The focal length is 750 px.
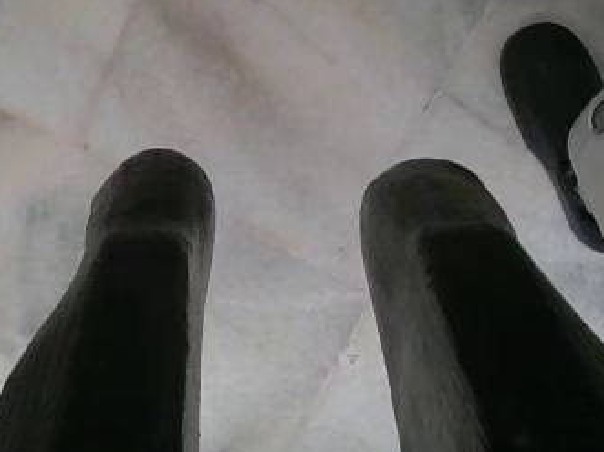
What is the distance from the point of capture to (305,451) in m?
0.693

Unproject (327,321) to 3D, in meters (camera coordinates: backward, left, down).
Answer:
(-0.661, -0.021, 0.082)

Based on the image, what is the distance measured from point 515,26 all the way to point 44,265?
469 millimetres

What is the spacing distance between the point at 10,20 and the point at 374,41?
330mm

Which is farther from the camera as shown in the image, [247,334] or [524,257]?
[247,334]

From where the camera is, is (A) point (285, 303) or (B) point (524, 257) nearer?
(B) point (524, 257)

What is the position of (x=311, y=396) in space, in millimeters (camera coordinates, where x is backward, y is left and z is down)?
(-680, -6, 150)

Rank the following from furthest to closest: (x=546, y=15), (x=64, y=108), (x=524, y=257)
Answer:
(x=64, y=108) > (x=546, y=15) > (x=524, y=257)

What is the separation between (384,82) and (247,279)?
0.209 meters

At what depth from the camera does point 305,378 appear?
0.677m

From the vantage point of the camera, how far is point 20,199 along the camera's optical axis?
26.97 inches

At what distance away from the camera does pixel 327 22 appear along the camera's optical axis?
60.2cm

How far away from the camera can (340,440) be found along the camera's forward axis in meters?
0.684

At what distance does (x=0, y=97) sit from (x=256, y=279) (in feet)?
0.956

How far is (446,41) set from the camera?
0.592 m

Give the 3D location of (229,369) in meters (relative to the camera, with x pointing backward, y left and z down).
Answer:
(-0.688, 0.068, 0.129)

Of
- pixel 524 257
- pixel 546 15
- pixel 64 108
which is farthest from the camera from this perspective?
pixel 64 108

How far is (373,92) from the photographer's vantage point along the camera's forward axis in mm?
610

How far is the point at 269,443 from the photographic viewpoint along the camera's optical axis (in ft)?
2.289

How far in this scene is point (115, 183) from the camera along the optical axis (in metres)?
0.094

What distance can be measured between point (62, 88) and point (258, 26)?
189 millimetres

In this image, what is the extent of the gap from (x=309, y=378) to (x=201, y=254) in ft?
1.969

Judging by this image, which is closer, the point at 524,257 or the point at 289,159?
the point at 524,257
